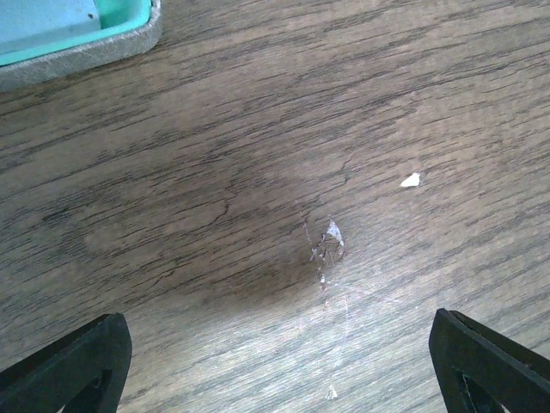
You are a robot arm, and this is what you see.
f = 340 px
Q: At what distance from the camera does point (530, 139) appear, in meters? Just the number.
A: 0.142
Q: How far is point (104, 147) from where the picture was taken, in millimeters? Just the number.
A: 106
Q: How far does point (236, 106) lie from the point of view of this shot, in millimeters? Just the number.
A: 114
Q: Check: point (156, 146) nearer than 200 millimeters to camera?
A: yes
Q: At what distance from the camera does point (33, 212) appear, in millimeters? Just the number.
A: 103
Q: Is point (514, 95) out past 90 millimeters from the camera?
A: yes
